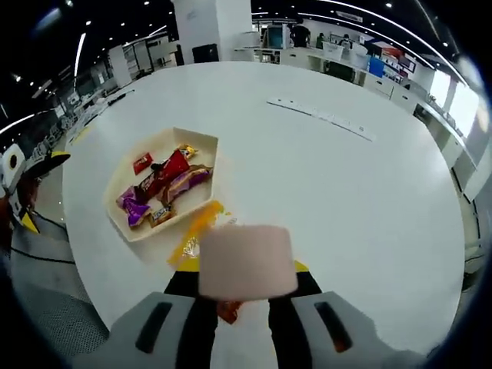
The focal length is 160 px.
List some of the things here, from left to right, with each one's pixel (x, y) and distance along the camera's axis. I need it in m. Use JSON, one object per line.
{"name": "purple candy wrapper", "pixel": [136, 212], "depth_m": 0.189}
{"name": "red candy wrapper", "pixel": [144, 162], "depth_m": 0.254}
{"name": "white tray", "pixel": [161, 145], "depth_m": 0.285}
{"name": "red candy wrapper", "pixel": [177, 164], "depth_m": 0.220}
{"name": "yellow candy wrapper", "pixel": [187, 150], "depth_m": 0.263}
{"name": "yellow candy wrapper", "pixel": [188, 247], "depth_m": 0.162}
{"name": "purple candy wrapper", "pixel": [197, 174], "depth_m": 0.218}
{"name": "red candy wrapper", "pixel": [227, 310], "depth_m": 0.125}
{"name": "white power strip", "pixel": [360, 131], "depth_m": 0.308}

